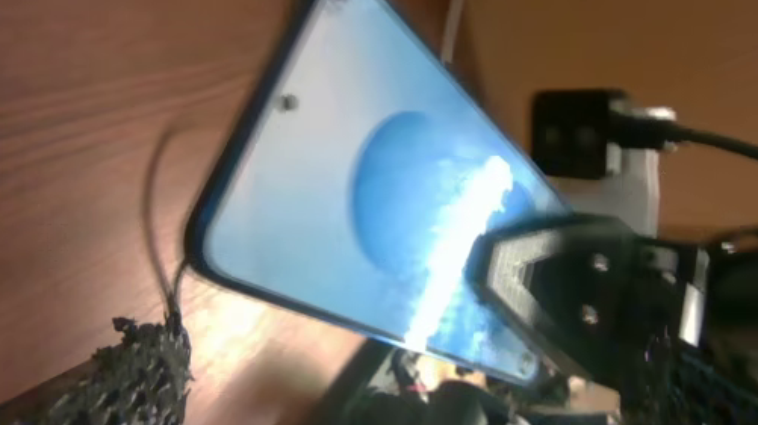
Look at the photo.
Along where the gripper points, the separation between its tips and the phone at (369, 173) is 4 centimetres.
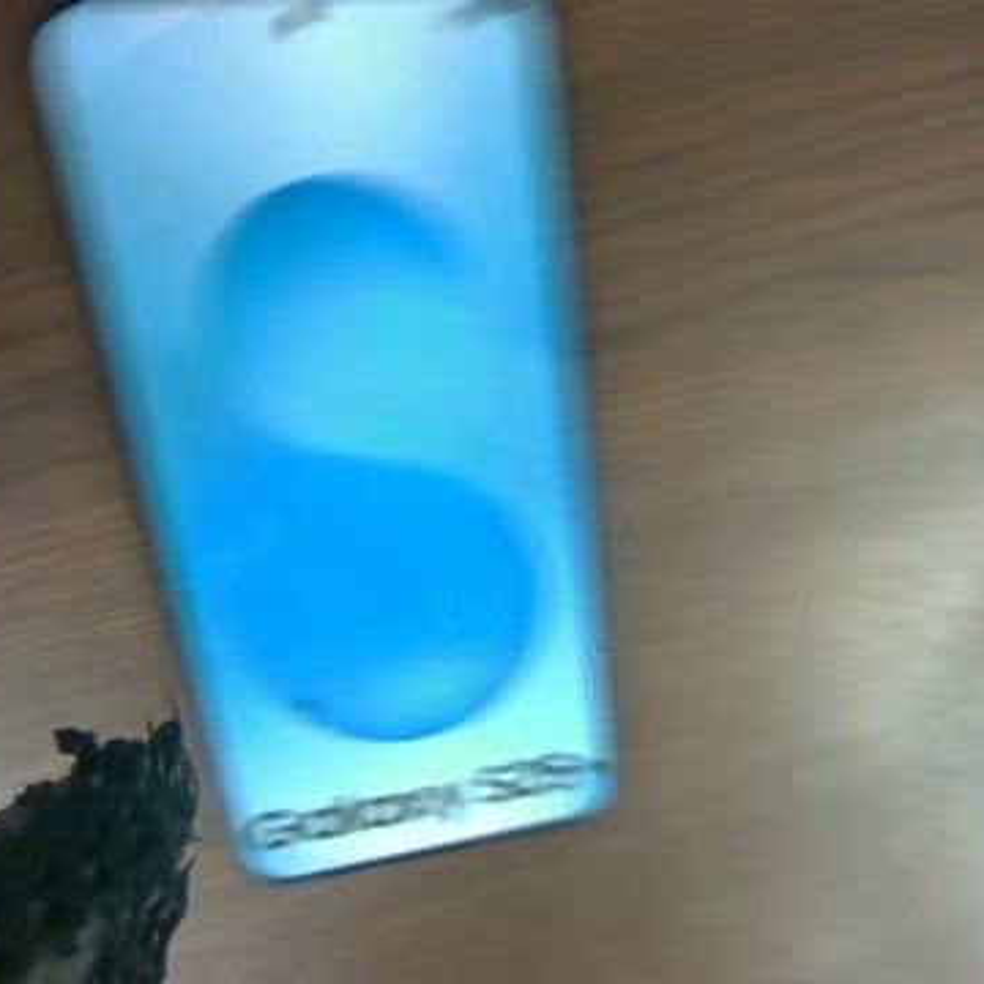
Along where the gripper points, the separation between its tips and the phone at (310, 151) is 8 centimetres.
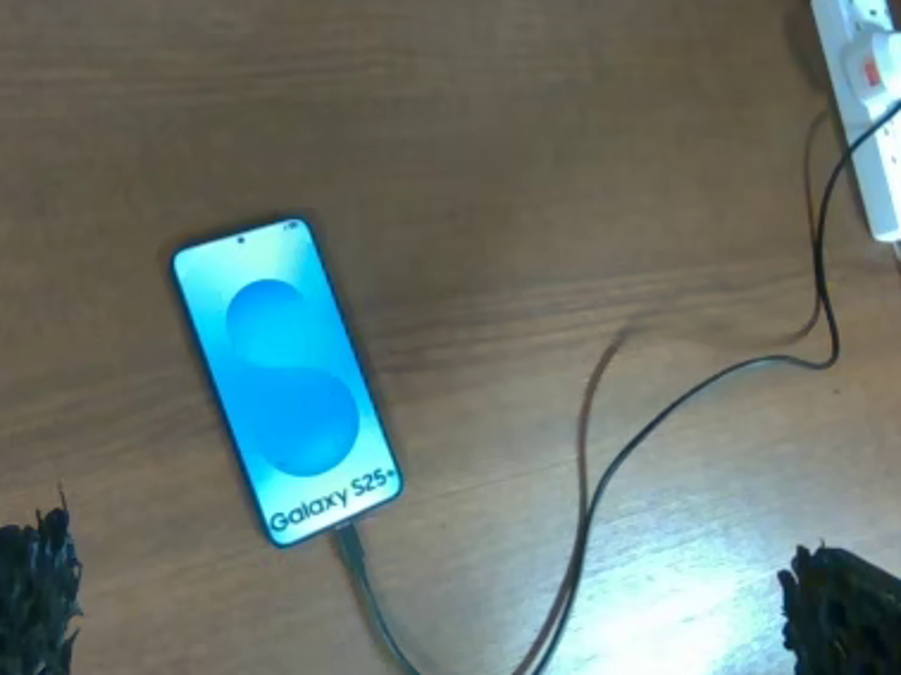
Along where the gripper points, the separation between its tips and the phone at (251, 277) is 29 centimetres.
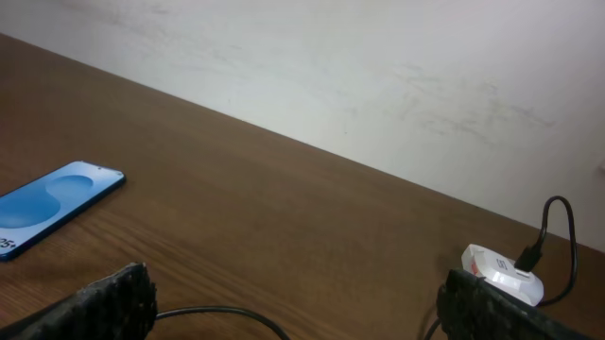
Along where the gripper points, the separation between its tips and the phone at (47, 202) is 21 centimetres.
